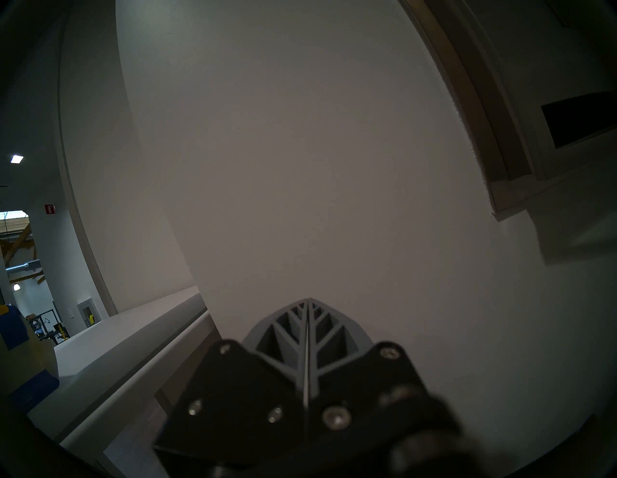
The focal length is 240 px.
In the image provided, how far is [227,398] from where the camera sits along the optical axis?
0.194 feet

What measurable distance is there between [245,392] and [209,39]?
27.6 centimetres

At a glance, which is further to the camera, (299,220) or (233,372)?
(299,220)

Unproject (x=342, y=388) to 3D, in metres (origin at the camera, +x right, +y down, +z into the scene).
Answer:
(0.010, 0.041, 0.062)

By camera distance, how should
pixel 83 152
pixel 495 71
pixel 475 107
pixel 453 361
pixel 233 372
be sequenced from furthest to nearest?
pixel 83 152, pixel 453 361, pixel 475 107, pixel 495 71, pixel 233 372

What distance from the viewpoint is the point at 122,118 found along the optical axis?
473mm

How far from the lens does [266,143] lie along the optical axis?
0.651 feet

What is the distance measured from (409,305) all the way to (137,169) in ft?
1.962

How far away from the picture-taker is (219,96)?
7.69 inches

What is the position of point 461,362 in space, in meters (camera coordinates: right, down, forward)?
(0.155, 0.123, 0.213)

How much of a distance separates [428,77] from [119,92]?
2.190 ft

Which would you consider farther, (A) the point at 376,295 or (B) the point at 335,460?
(A) the point at 376,295

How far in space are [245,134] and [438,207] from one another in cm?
18.0

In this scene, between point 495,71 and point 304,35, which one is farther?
point 304,35

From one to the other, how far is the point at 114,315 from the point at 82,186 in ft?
1.131

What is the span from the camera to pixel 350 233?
0.204 meters

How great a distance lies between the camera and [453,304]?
8.12 inches

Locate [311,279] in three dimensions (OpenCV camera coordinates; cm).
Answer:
(0.3, 3.6, 21.1)

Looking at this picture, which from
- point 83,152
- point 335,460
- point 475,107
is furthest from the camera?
point 83,152

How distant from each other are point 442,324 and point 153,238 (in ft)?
1.867

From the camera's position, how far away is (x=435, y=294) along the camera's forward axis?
206 millimetres

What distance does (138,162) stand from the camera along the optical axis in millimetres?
484

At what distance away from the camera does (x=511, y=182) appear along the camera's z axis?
185mm
